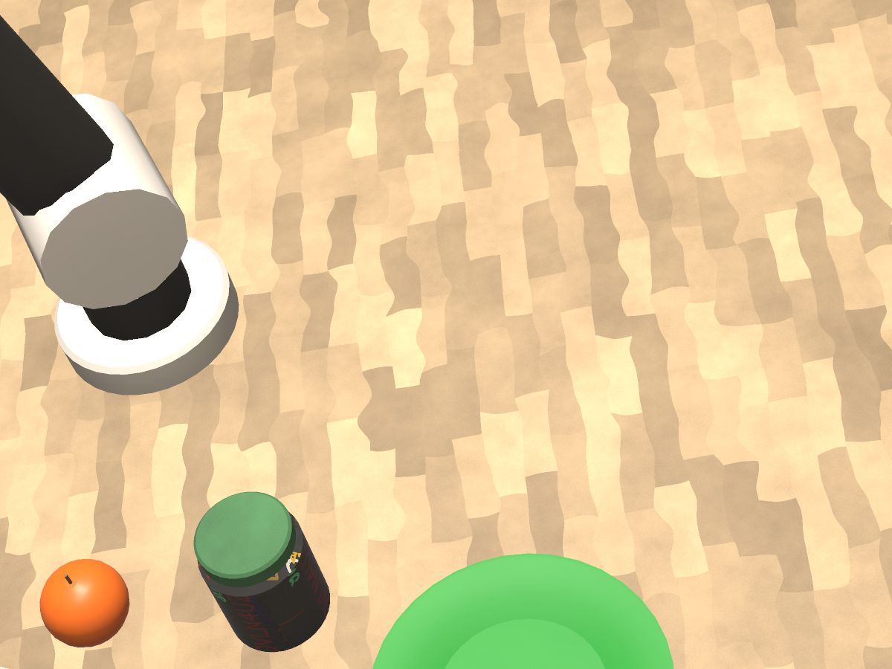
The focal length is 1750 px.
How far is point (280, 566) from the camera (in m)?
1.135
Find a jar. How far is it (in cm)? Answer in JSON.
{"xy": [262, 571], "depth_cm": 112.6}
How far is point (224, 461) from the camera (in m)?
1.313
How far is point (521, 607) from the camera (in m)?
1.181
